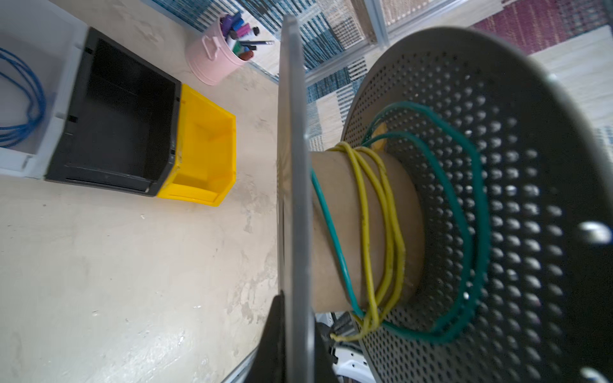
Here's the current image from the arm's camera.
Please report the distance between the lens and the white bin seen at column 43, row 33. Roughly is fine. Approximately 10 inches.
I'm curious how long the black bin seen at column 118, row 141 is. Roughly is fine. Approximately 7 inches.
What's the depth of the black bin seen at column 118, row 141 in this frame? Roughly is fine. Approximately 13 inches.
